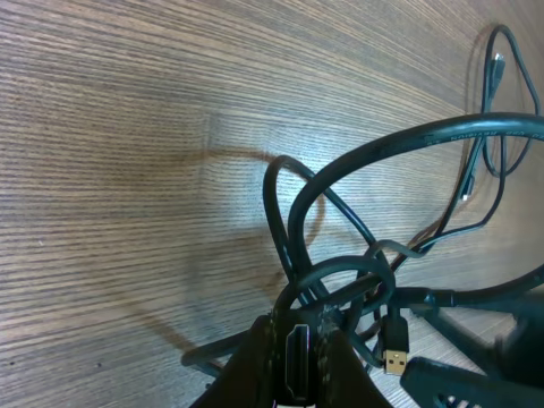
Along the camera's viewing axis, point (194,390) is 19.6 cm out.
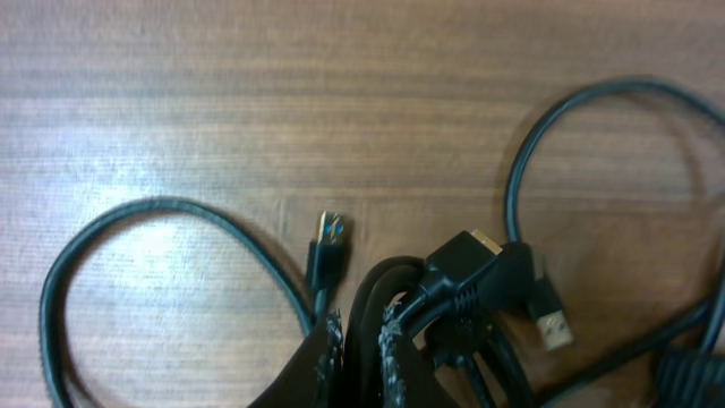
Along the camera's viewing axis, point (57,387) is 14.4 cm out.
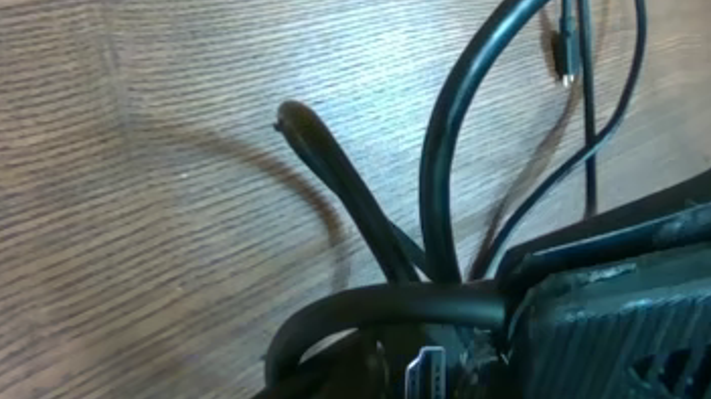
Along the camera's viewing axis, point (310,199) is 22.8 cm out.
